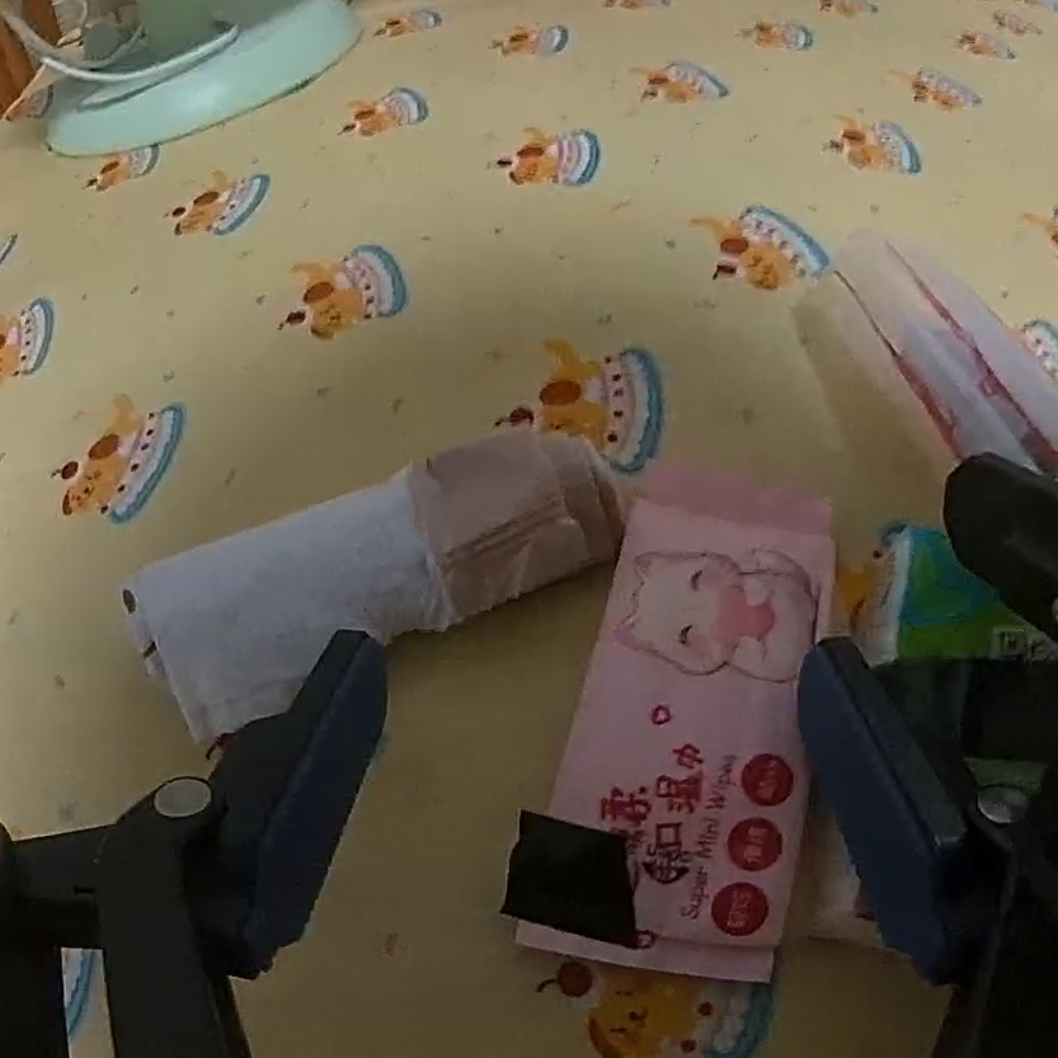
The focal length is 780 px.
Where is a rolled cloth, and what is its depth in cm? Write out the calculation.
Position in the image: (349, 584)
Edge pixels: (344, 494), (407, 633)
Span in pixels = sqrt((407 - 344)^2 + (633 - 494)^2) = 153 px
True span ≈ 2.8 cm
Depth = focal length * true span / span in pixels = 780 * 2.8 / 153 = 14.3 cm
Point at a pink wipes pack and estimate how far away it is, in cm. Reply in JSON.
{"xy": [690, 697], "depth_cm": 12.1}
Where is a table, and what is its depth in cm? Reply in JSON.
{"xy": [448, 264], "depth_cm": 21.2}
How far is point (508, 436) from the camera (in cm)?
14.3
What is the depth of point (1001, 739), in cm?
9.7
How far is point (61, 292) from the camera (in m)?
0.22
